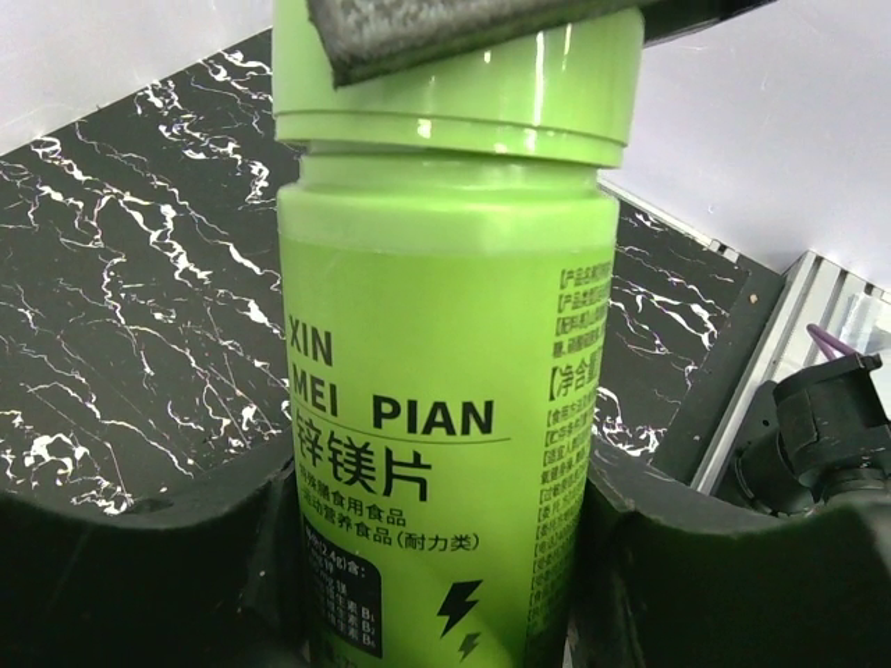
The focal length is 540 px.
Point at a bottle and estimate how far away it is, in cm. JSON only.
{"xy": [446, 361], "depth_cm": 6.6}
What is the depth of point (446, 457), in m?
0.07
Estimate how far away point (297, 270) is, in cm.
7.2
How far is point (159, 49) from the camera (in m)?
0.64
